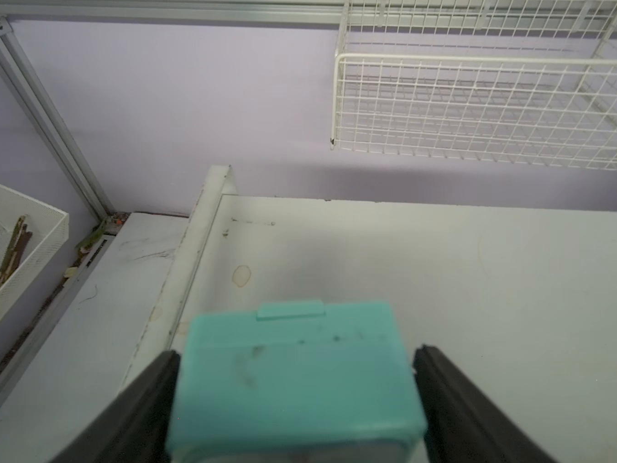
The gap between the jaw tips and the mint green square clock is about 2.4 cm.
